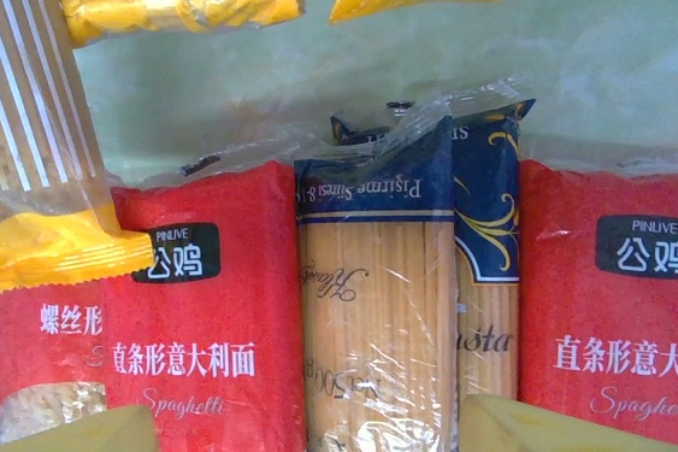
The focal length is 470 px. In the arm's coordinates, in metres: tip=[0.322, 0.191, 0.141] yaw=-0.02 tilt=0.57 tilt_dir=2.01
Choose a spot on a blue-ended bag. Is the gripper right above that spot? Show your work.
Blue-ended bag: pixel (378, 334)
Where the gripper would land: (361, 357)
Gap right in the picture ≈ 0.007 m
Gap up in the picture ≈ 0.008 m
Picture right, in the arm's axes = (cos(yaw), sin(yaw)) = (cos(-0.02), sin(-0.02)) = (1.000, -0.020)
Picture up, in the arm's axes = (-sin(yaw), cos(yaw)) = (0.020, 1.000)
Move = gap right · picture right + gap up · picture up = 0.007 · (1.000, -0.020) + 0.008 · (0.020, 1.000) = (0.007, 0.008) m
Goal = tip + move = (0.322, 0.191) + (0.007, 0.008) = (0.329, 0.199) m
Length of the move = √(0.007² + 0.008²) = 0.011 m
Lined up (within 0.02 m)? 0.011 < 0.02, so yes
